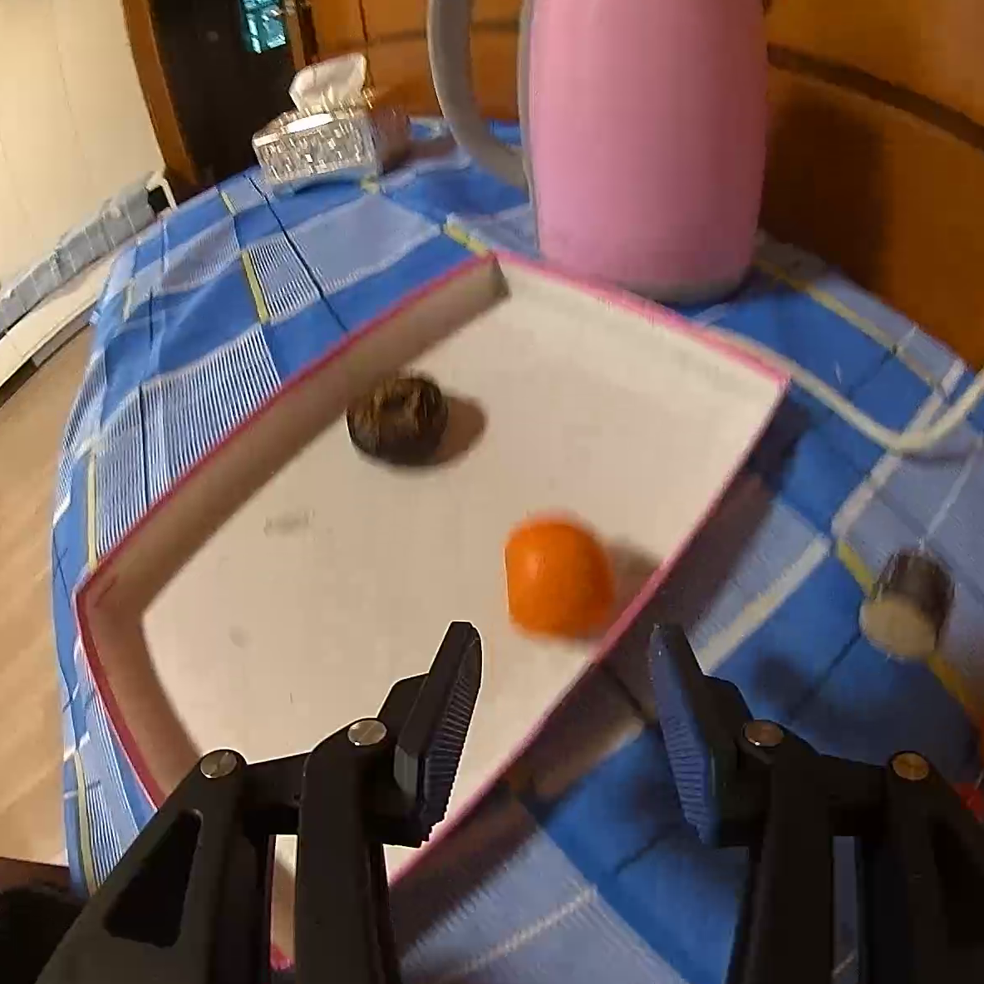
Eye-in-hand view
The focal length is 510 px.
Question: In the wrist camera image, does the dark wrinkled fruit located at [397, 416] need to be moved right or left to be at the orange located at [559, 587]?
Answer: Right.

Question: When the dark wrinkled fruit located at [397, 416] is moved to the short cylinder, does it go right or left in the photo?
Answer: Right.

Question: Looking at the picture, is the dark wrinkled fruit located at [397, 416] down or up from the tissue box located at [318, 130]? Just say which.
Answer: Down.

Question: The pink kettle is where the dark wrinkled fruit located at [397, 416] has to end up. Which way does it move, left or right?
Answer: Right.

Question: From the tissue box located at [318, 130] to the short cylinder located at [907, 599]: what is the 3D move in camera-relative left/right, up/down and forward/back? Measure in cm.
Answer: Right: 40.2cm; down: 45.3cm; back: 26.5cm.

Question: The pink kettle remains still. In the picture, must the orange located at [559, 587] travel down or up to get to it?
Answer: Up.

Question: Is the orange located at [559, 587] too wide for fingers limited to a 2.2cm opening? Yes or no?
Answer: Yes.

